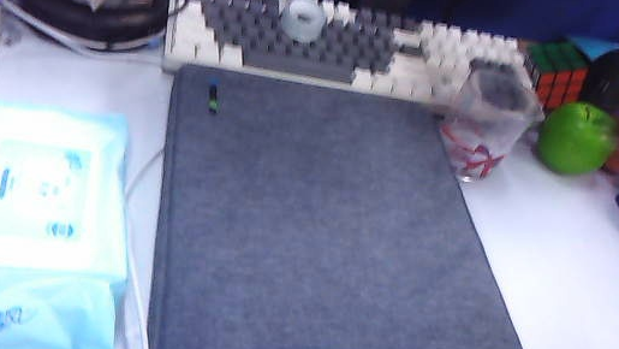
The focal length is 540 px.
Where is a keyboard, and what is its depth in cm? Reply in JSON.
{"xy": [367, 52], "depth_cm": 60.8}
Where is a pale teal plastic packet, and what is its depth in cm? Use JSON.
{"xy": [13, 272], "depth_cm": 30.9}
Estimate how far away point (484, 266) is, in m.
0.460
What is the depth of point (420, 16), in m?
0.720
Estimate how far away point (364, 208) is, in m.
0.469
